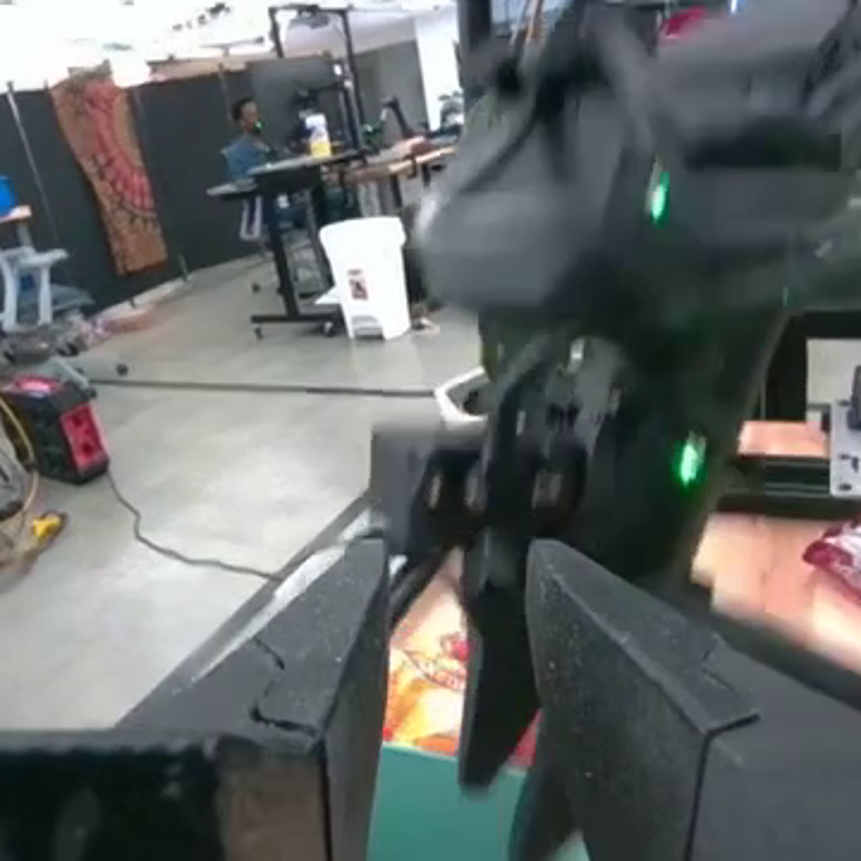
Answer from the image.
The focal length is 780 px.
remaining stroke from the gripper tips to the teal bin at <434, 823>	0.185 meters
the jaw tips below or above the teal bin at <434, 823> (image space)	above
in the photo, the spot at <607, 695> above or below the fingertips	below
